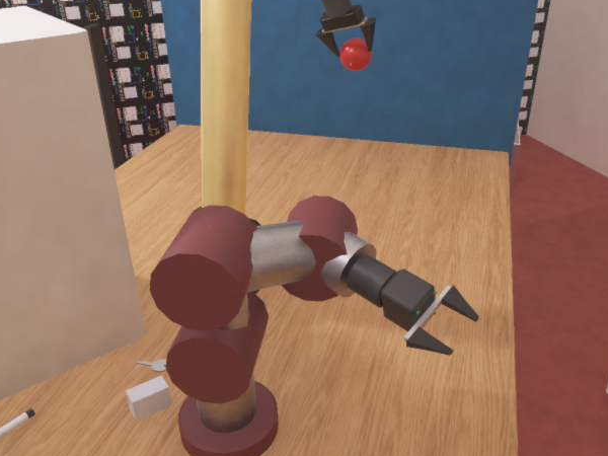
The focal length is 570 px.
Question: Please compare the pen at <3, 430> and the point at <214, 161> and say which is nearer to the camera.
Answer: The pen at <3, 430>.

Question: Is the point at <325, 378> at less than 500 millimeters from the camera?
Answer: No.

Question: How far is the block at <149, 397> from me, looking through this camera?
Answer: 800 millimeters.

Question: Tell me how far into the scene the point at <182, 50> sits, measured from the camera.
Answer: 1786 millimeters.

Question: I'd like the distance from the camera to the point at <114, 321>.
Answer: 915 millimeters.

